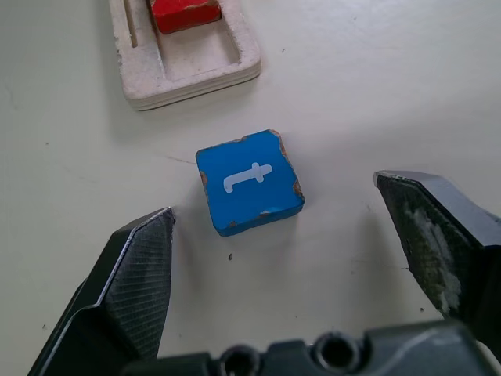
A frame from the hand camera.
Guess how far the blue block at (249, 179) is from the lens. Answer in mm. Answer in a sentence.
Measured from the camera, the blue block at (249, 179) is 107 mm away.
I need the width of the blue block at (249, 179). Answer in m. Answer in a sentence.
The estimated width of the blue block at (249, 179) is 0.031 m.
